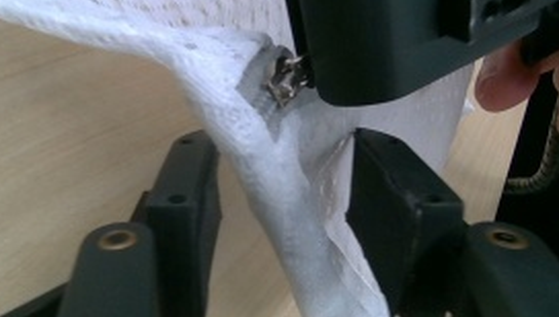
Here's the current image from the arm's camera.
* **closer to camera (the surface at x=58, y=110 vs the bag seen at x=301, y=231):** the bag seen at x=301, y=231
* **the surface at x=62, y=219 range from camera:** 12 centimeters
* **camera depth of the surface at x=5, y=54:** 12 centimeters
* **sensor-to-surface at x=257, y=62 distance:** 8 centimeters
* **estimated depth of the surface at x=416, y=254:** 8 centimeters
